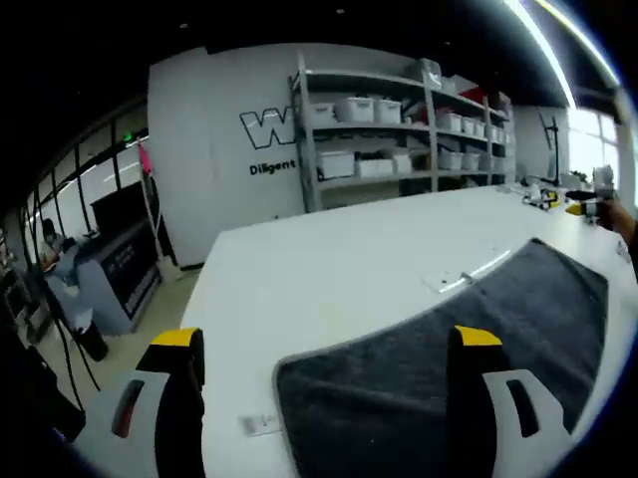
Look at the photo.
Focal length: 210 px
[INFO] the surface at (274, 392) z distance from camera: 0.18 m
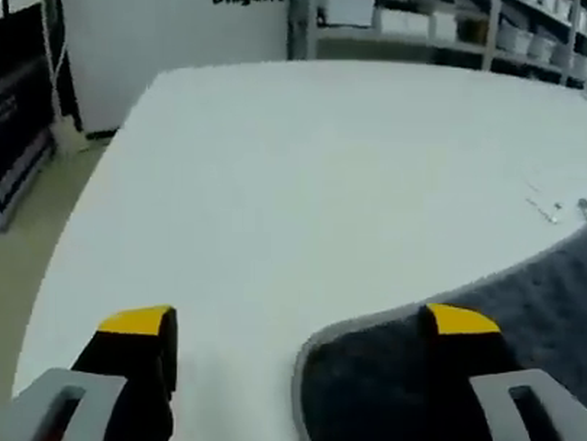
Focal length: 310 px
[INFO] the surface at (486, 216) z distance from camera: 0.24 m
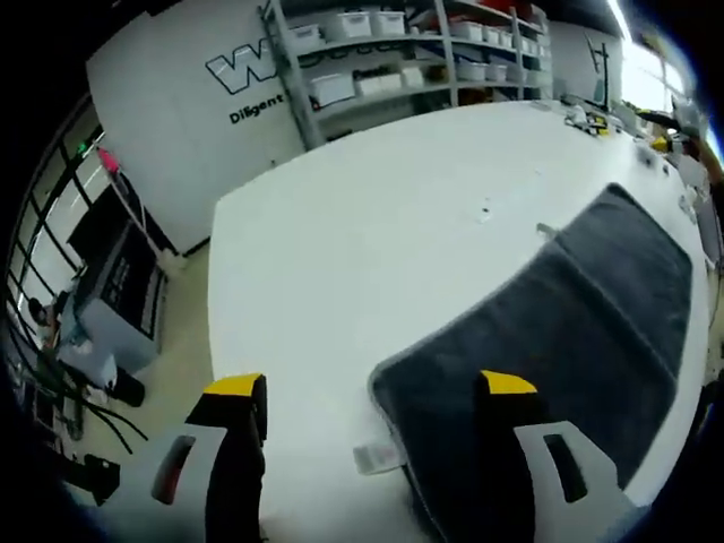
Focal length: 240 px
[INFO] the surface at (436, 76) z distance from camera: 2.09 m
